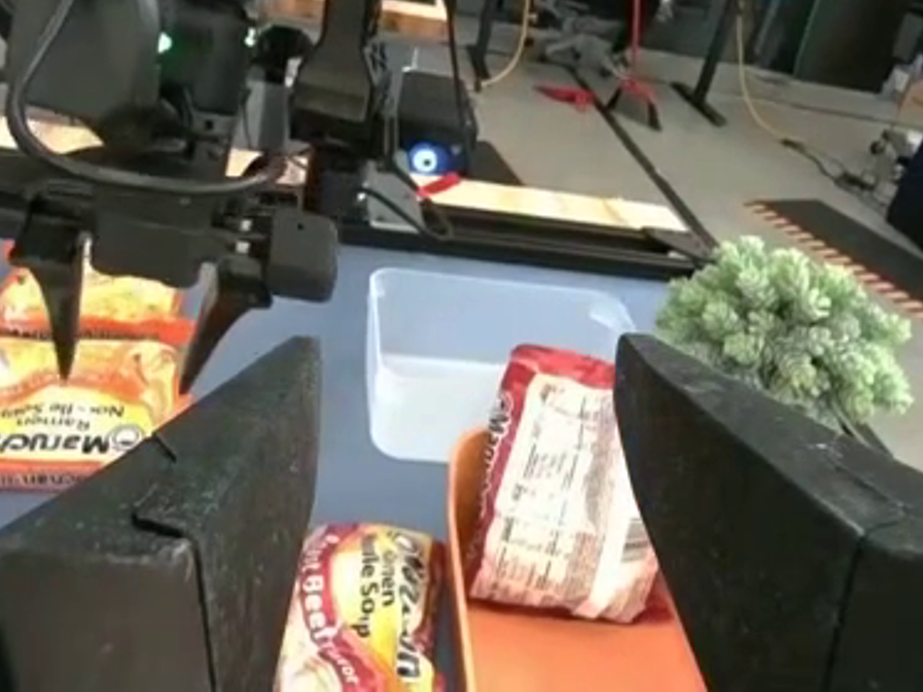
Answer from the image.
Could you estimate how far the orange maruchan packet at (6, 427) is from the camera in m? Reply in plain English. -> The distance from the camera to the orange maruchan packet at (6, 427) is 0.420 m.
Where is the orange maruchan packet at (6, 427) vertically relative to where my hand is pointing, in the wrist camera image in m? Reply in plain English. -> The TCP, moving up or down in the tool frame to center on the orange maruchan packet at (6, 427), needs to go 0.183 m down.
Work out how the tool tip must move in its own frame to touch the orange tray at (529, 653). Answer in m. Reply in plain English. -> In the end effector's own frame, reaching the orange tray at (529, 653) takes a move of 0.046 m right, 0.265 m down and 0.197 m forward.
Estimate how far the orange maruchan packet at (6, 427) sits to the left or right of the gripper tips. Answer in m. Reply in plain English. -> I need to move sideways to line up with the orange maruchan packet at (6, 427), and the move is 0.222 m left.
